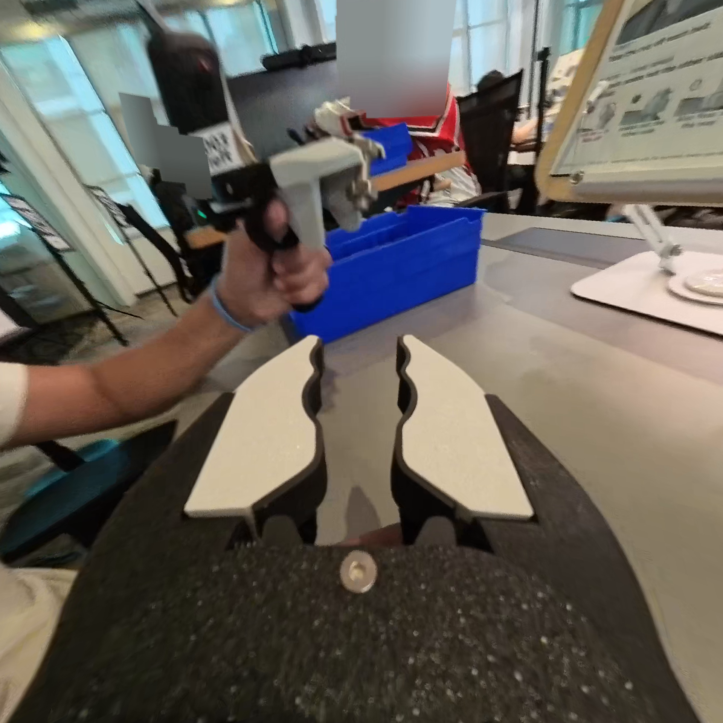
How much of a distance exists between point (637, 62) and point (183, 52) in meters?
0.38

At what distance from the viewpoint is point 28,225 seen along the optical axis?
4.890 ft

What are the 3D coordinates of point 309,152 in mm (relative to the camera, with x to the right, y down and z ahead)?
(-30, -122, 177)

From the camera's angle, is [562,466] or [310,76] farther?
[310,76]

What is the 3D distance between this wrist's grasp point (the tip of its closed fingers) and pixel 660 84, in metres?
0.35

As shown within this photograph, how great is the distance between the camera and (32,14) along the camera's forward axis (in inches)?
107.70

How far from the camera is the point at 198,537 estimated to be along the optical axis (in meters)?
0.06

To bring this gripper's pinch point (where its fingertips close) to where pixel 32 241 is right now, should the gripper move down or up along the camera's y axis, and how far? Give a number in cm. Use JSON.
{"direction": "up", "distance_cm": 133.4}

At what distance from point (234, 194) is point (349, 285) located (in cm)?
19.7

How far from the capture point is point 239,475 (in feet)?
0.23

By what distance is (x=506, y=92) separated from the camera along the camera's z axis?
4.148 ft

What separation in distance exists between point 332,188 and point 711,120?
28.7 centimetres

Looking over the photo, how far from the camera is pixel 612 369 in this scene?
264 mm

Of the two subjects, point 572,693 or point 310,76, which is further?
point 310,76

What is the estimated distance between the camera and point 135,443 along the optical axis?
0.40 meters

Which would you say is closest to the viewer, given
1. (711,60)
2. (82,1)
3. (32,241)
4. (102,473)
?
(711,60)

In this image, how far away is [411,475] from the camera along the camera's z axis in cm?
6.9

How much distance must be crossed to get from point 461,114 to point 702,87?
1605mm

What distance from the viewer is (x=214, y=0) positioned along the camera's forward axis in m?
3.47

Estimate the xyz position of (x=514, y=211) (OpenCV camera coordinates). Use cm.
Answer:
(130.8, -128.3, 258.6)

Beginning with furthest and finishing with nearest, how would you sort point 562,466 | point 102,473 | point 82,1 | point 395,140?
point 82,1 > point 395,140 > point 102,473 > point 562,466

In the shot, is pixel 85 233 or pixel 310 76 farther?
pixel 85 233

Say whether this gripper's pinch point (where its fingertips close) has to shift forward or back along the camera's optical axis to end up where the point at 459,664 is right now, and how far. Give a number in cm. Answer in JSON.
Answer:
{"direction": "back", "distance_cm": 10.3}

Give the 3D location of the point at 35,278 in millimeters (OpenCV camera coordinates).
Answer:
(-3743, -949, 3484)

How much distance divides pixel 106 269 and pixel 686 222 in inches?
236.76

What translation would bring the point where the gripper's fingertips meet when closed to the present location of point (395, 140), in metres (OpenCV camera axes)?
(0.097, -0.624, 0.727)

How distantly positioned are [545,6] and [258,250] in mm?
6961
